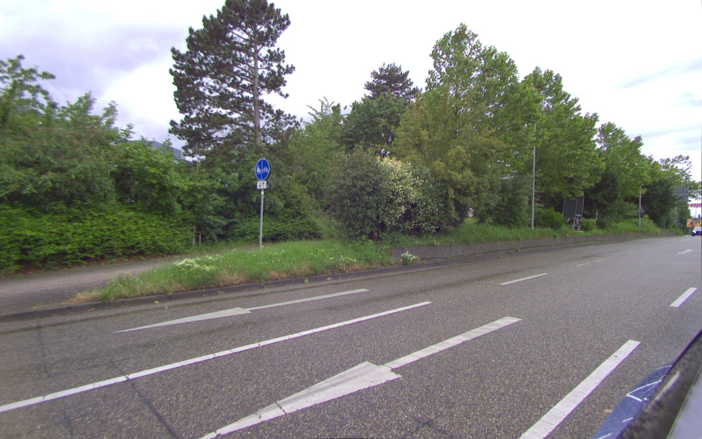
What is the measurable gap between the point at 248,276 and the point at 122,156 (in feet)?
25.5

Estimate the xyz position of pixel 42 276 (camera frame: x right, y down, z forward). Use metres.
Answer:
(-7.55, 1.45, 9.04)

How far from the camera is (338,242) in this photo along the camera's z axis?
487 inches

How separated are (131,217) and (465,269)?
36.4ft

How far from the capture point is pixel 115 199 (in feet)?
41.4

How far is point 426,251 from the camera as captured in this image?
13308mm

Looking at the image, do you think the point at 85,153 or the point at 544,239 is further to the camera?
the point at 544,239

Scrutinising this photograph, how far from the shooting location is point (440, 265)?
12452mm

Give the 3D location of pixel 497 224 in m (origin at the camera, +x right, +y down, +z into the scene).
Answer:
(8.54, 0.49, 20.49)

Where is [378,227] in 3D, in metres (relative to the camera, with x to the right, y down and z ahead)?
(1.17, 0.43, 13.14)

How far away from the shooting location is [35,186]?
10.0m

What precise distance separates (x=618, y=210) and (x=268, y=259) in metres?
37.2

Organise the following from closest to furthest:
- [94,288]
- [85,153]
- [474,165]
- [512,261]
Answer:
[94,288] < [85,153] < [512,261] < [474,165]

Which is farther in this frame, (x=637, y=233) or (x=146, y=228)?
(x=637, y=233)

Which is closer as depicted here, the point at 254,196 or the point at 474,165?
the point at 474,165

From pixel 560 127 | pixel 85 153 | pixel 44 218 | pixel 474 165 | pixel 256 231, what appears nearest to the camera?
pixel 44 218

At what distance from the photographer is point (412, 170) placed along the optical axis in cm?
1414

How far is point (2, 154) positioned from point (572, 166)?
1154 inches

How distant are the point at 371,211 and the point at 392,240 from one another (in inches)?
49.4

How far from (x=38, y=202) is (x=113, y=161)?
8.42ft

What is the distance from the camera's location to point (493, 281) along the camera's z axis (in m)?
9.12

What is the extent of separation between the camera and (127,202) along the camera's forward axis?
13145 mm

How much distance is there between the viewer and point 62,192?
10.1 meters
